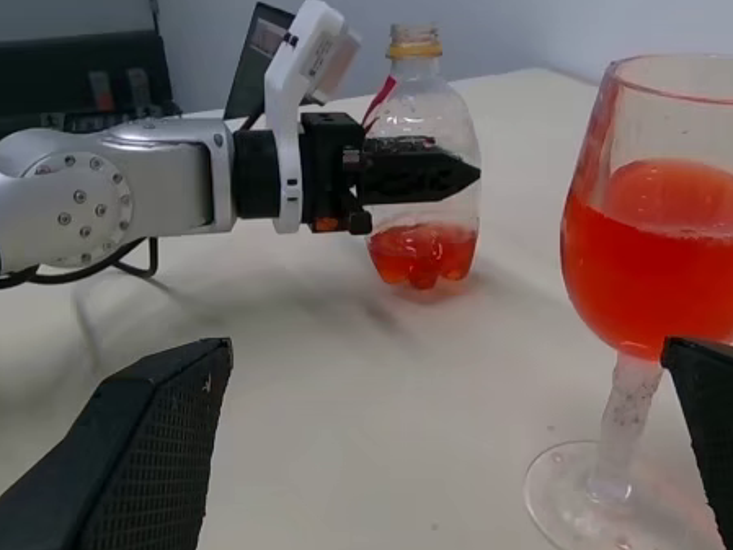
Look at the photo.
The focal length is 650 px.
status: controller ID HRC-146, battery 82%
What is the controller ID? The controller ID is HRC-146.
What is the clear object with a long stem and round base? It is a wine glass.
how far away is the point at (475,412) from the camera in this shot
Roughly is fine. About 12 in
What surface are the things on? They are on a pale, off-white tabletop.
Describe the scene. A white and black robot arm reaches across a pale table, with its dark gripper at a clear plastic bottle holding a little red liquid. A stemmed glass partly filled with red liquid stands on the right. Dark gripper fingers show at the lower left and right edges of the view.
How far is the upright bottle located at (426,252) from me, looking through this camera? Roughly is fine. About 15 in
